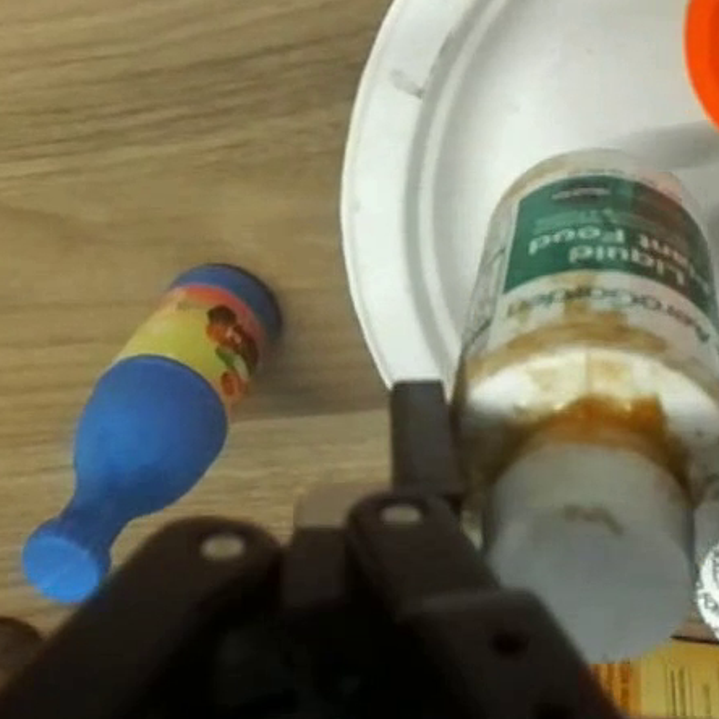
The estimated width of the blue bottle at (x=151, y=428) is 0.031 meters.
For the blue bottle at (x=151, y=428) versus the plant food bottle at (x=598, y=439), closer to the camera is the plant food bottle.
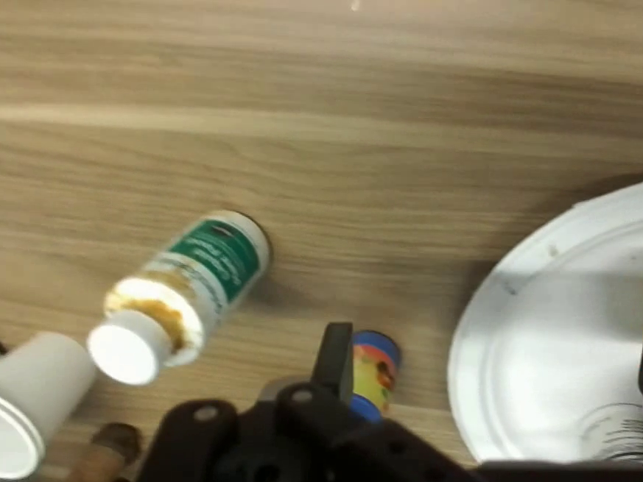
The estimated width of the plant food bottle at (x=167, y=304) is 0.039 meters.
